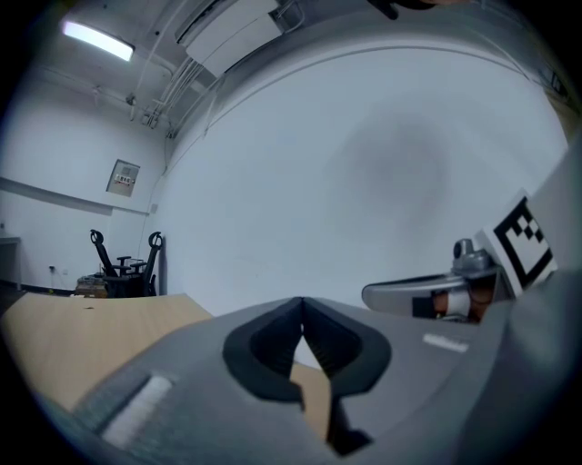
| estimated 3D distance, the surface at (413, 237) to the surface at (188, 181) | 55.7 inches. |
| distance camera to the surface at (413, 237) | 9.9 inches. |
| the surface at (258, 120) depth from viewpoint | 23.5 inches. |
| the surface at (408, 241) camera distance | 10.1 inches. |
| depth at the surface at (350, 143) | 13.9 inches. |
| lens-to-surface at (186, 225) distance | 31.6 inches. |
